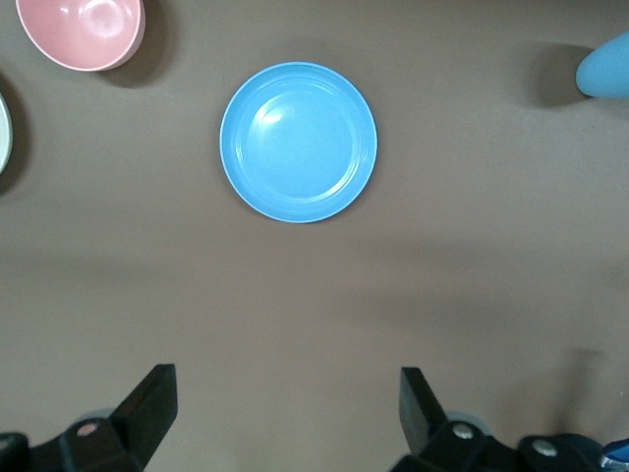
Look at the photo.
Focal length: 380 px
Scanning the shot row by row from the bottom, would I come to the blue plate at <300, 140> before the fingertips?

no

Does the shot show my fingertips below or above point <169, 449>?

above

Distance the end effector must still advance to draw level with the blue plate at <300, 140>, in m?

0.351 metres

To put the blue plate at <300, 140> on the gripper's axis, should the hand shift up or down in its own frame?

up

